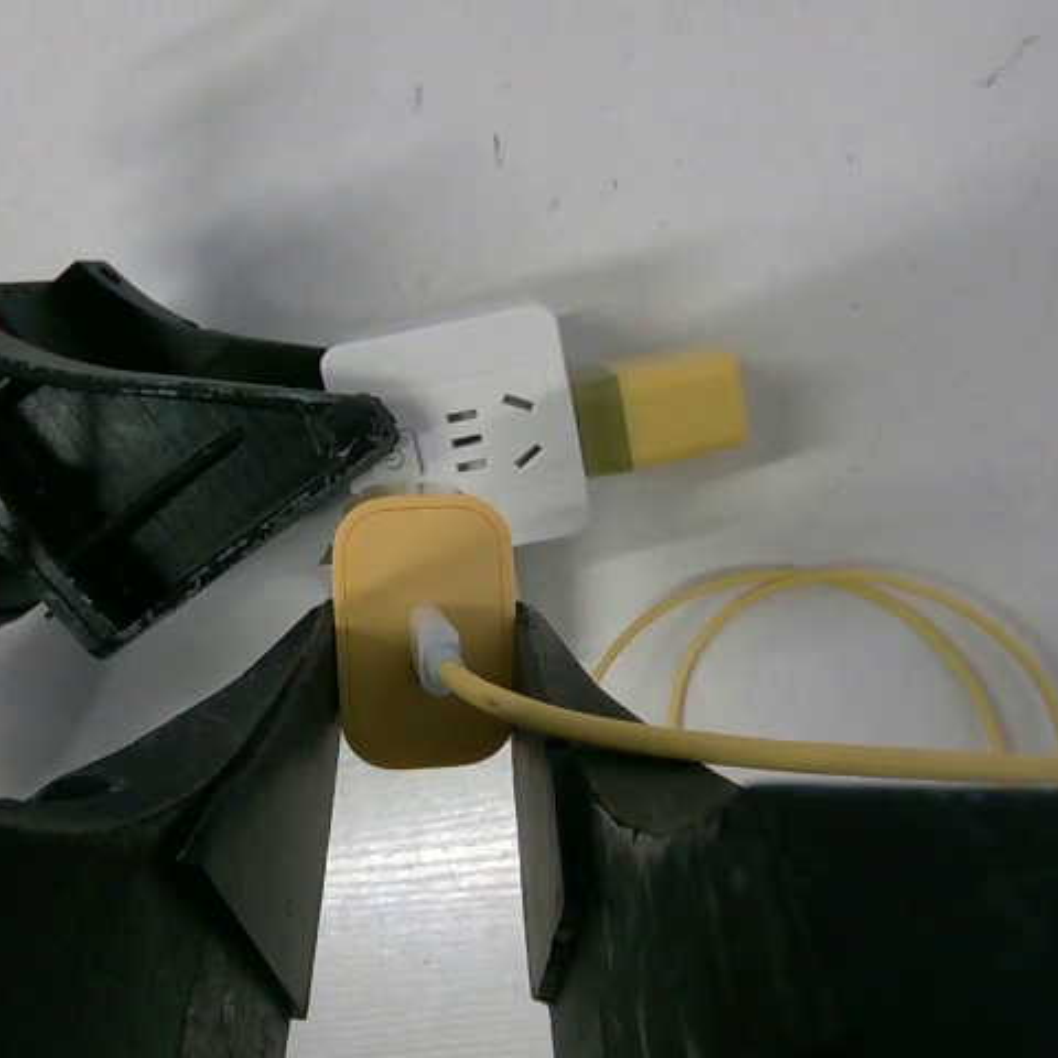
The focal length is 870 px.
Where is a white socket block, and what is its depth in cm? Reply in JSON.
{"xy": [472, 386], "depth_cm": 22.6}
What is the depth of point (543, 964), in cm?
10.1
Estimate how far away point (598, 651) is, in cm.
27.7
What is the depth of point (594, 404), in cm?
24.2
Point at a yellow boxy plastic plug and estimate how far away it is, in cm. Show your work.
Position in the image: (653, 408)
Edges: (650, 355), (670, 459)
Size in the image = √((670 − 650)² + (459 − 355)²) = 106 px
True size ≈ 3.1 cm
Distance = focal length × true size ÷ size in the image = 870 × 3.1 ÷ 106 = 25.4 cm
